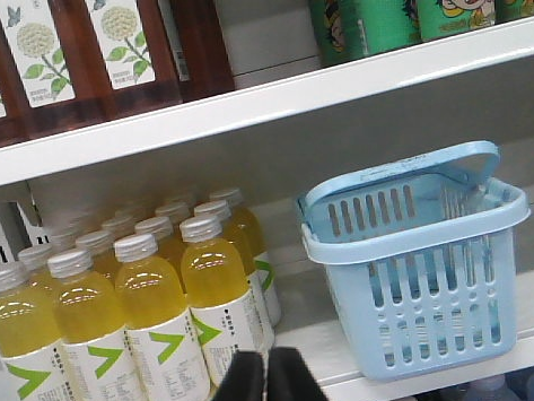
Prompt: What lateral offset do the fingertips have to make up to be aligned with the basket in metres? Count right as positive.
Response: 0.15

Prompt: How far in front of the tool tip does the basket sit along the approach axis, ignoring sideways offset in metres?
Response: 0.35

